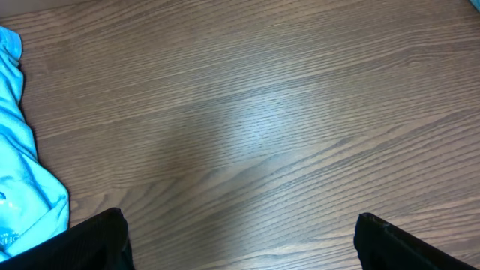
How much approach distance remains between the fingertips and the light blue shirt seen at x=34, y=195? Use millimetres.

Approx. 157 mm

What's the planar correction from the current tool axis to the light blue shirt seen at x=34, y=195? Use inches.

9.8 in to the left, 4.7 in down

